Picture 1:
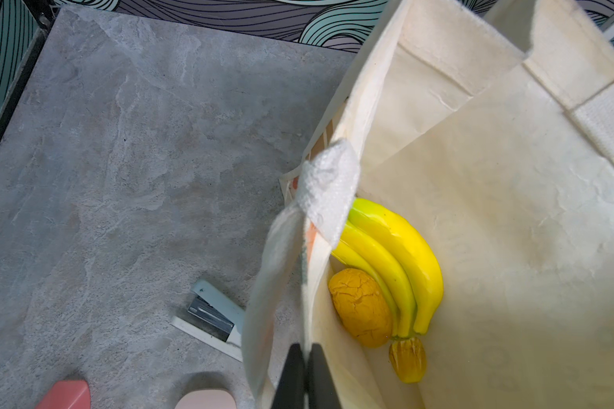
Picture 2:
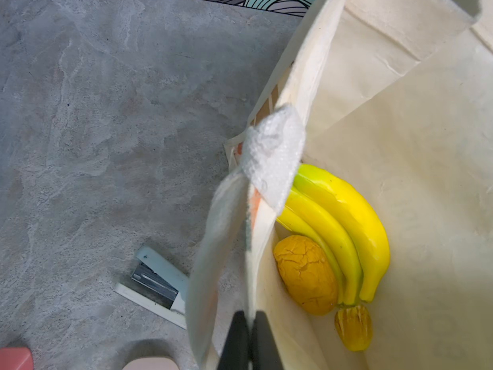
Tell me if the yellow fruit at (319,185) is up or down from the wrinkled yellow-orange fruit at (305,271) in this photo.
Up.

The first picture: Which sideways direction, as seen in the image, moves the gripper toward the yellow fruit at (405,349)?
Right.

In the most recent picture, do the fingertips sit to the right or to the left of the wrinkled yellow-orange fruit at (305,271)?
Left.

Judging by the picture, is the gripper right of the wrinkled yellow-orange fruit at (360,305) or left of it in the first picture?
Left.

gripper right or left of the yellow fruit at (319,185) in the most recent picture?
Left.

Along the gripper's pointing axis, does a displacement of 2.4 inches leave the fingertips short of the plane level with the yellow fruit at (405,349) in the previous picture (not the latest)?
Yes.

